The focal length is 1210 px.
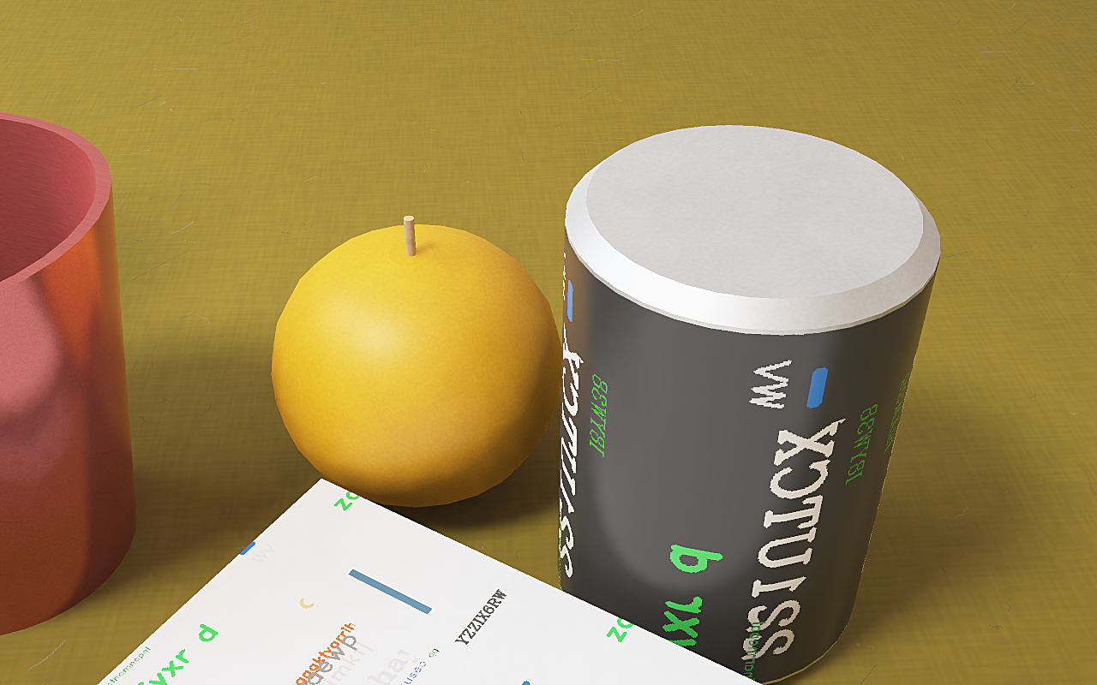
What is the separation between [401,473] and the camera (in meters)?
0.290

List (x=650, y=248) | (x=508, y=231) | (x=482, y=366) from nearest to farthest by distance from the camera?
(x=650, y=248) → (x=482, y=366) → (x=508, y=231)

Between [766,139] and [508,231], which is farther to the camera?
[508,231]

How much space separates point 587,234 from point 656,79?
32.3 centimetres

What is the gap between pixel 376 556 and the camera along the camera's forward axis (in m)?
0.274

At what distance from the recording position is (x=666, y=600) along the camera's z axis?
26.0cm

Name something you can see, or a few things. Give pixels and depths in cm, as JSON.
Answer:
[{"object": "can", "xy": [734, 385], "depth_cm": 22.0}]

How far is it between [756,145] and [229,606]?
151 millimetres

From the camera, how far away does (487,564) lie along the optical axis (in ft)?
0.892

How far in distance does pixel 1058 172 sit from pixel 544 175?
20.2cm

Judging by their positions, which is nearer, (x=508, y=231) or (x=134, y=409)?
(x=134, y=409)

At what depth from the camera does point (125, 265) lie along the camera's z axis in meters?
0.416

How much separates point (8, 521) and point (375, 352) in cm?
8.8

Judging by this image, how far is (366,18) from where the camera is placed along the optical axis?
0.588 m

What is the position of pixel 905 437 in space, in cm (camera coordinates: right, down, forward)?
(10.3, 2.8, 34.9)

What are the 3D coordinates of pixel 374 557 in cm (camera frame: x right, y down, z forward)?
(-3.9, 4.9, 27.3)

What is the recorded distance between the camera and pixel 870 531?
26.9cm

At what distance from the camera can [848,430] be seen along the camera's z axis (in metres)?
0.232
